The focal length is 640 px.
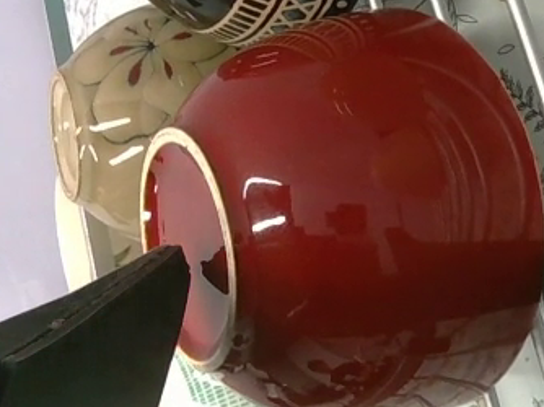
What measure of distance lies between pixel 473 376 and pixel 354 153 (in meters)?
0.062

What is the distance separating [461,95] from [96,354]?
0.294 feet

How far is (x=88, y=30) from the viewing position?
1.088 ft

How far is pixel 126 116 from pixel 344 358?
13.9 centimetres

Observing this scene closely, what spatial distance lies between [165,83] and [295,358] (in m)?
0.134

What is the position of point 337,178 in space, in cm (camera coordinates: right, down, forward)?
(1.4, -0.5, 13.0)

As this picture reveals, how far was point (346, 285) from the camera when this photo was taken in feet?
0.428

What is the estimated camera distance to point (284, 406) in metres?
0.152

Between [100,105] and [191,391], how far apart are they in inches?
4.32

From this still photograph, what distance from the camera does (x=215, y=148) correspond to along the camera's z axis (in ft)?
0.465

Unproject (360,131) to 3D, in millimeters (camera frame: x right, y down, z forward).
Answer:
(19, -15, 132)

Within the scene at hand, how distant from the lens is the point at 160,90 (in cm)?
23.9

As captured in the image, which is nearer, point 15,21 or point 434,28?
point 434,28

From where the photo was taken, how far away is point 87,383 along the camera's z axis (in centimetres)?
10.4

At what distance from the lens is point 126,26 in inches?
10.11

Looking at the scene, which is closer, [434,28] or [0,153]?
[434,28]

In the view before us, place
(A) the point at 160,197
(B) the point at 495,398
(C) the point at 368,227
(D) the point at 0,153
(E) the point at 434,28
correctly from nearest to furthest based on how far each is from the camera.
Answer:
(C) the point at 368,227
(E) the point at 434,28
(A) the point at 160,197
(B) the point at 495,398
(D) the point at 0,153

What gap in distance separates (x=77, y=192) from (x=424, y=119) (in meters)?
0.171

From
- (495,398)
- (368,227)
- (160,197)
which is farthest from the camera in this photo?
(495,398)

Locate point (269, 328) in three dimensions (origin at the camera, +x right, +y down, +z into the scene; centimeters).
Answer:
(0.0, 2.6, 13.7)

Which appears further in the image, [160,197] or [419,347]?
[160,197]

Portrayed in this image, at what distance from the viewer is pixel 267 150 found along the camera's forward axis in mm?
135

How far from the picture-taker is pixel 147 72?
243mm
